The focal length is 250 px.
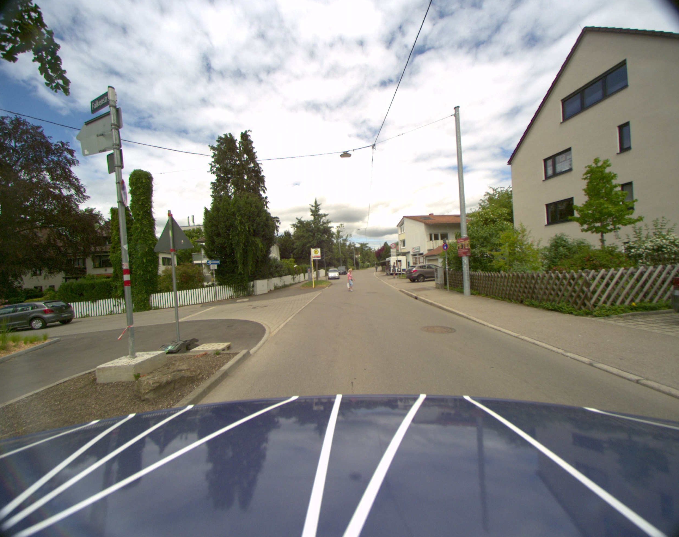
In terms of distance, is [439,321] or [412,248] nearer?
[439,321]

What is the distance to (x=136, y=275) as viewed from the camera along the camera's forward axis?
15.8 meters

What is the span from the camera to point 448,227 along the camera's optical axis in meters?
38.1

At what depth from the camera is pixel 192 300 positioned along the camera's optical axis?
665 inches

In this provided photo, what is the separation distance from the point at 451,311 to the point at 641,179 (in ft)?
36.3

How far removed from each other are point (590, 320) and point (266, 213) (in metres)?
18.8

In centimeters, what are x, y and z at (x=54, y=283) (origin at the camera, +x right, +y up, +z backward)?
(-4249, -226, -3692)

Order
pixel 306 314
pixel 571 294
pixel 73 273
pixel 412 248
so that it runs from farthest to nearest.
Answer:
pixel 412 248
pixel 73 273
pixel 306 314
pixel 571 294

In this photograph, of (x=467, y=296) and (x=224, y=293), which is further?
(x=224, y=293)

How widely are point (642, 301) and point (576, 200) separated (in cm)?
972

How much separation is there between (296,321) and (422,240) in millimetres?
33674

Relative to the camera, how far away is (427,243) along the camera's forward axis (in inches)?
1472

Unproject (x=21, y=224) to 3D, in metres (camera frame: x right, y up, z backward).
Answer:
(-31.82, 4.40, -24.85)

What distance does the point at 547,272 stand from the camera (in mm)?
8249

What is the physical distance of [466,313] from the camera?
27.7 feet

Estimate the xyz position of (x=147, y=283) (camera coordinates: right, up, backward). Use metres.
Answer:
(-12.46, -1.00, -16.06)

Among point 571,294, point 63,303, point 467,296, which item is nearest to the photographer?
point 571,294

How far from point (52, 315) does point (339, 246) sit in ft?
212

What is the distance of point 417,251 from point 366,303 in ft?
98.3

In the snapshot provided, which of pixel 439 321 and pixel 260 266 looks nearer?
pixel 439 321

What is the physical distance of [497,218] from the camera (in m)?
25.4

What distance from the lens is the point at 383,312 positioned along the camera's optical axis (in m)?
9.84

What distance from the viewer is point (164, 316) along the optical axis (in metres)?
13.7
